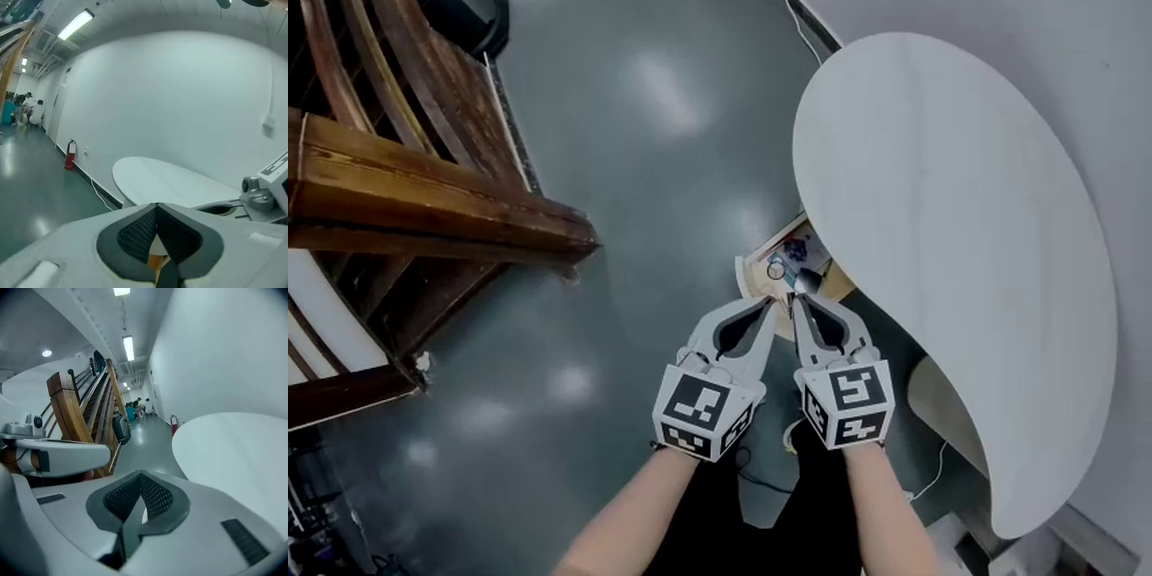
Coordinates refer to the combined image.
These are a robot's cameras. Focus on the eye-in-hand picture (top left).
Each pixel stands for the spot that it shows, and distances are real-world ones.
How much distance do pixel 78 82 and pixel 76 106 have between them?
562 millimetres

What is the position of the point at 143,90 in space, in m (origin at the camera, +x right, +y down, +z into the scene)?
(-0.021, -0.553, 1.027)

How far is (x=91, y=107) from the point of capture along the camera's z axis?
146.3 cm

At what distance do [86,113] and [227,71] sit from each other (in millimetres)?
1809

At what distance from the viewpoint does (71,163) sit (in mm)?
1567

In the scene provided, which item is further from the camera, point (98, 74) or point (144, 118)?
point (98, 74)

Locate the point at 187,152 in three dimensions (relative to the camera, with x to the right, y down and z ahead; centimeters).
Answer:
(34.5, 6.7, 78.4)

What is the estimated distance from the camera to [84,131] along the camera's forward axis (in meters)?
1.502

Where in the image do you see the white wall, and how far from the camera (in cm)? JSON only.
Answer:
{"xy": [181, 102], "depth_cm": 82.3}

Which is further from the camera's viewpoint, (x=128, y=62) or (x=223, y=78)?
(x=128, y=62)

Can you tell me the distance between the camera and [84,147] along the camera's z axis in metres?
1.489

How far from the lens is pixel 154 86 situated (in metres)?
0.964

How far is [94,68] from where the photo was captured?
1.560m

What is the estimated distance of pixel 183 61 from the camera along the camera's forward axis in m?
0.819

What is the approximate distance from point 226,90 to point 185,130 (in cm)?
48.6

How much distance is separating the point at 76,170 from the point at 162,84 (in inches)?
69.04

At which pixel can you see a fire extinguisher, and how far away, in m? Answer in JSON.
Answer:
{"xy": [68, 154], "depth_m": 1.483}

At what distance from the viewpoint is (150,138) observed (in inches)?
37.57

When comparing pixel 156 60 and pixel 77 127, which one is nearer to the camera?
pixel 156 60
